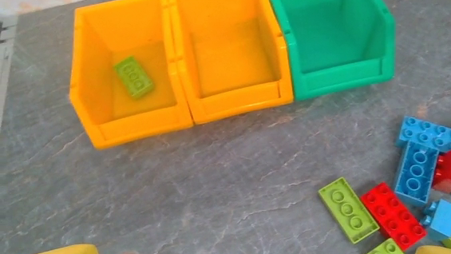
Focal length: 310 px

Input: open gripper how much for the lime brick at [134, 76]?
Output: about 1.3 inches
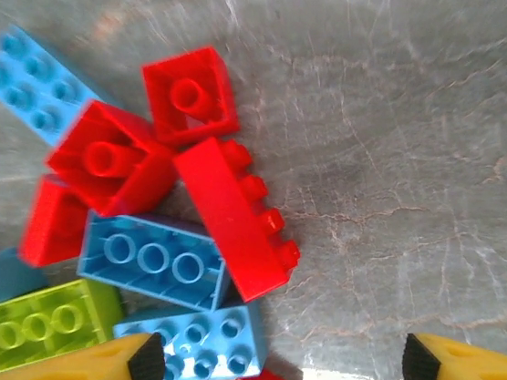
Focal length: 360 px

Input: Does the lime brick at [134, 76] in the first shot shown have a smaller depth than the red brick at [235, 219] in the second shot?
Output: no
